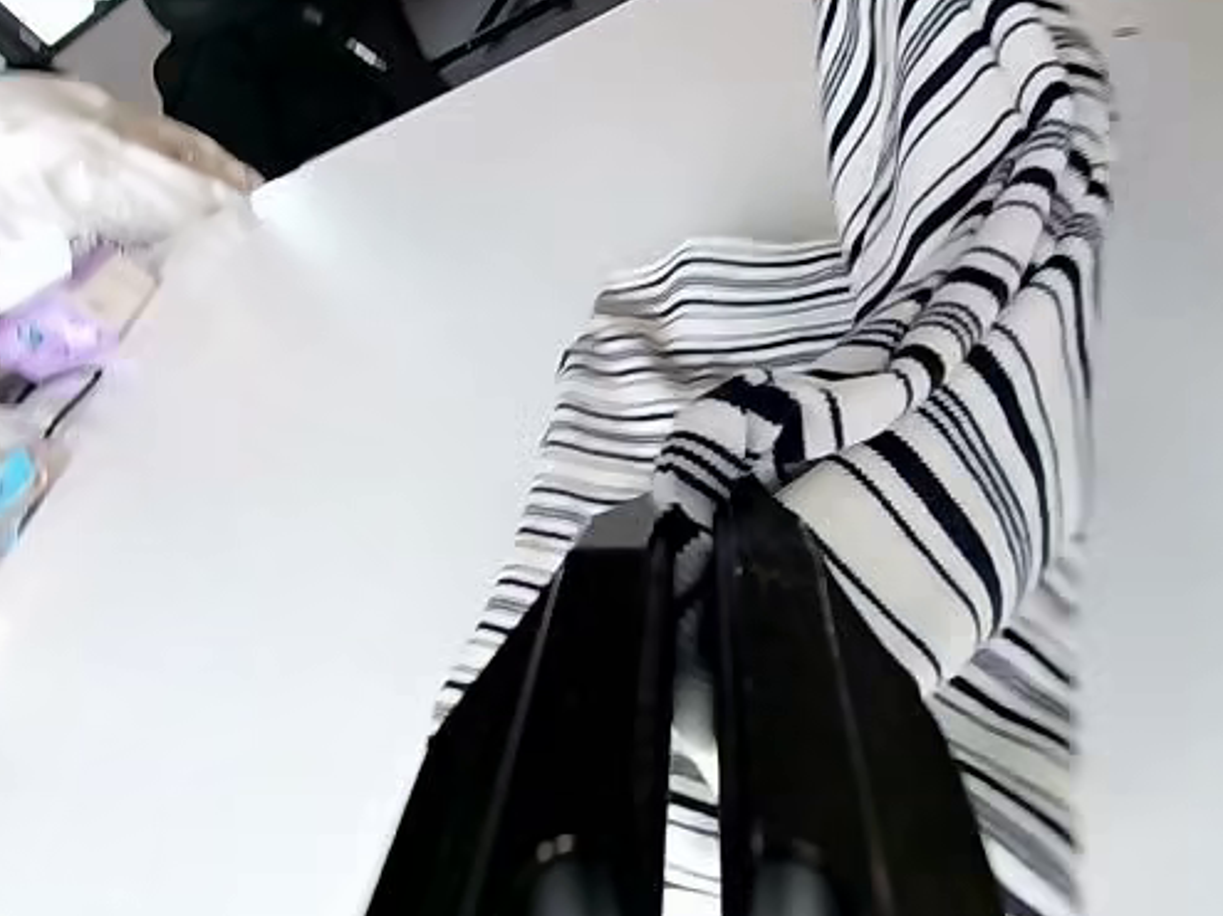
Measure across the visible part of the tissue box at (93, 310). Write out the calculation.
Actual span: about 15.9 cm
Edges: (7, 368), (149, 273)
Span in pixels = sqrt((149 - 7)^2 + (368 - 273)^2) = 171 px
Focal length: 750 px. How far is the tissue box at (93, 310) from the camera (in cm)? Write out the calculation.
Depth = focal length * actual span / span in pixels = 750 * 15.9 / 171 = 69.7 cm
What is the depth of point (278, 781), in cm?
26.0
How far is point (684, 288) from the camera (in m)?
0.31
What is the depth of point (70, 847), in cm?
29.1
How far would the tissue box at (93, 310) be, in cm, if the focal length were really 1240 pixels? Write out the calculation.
Depth = focal length * actual span / span in pixels = 1240 * 15.9 / 171 = 115.3 cm
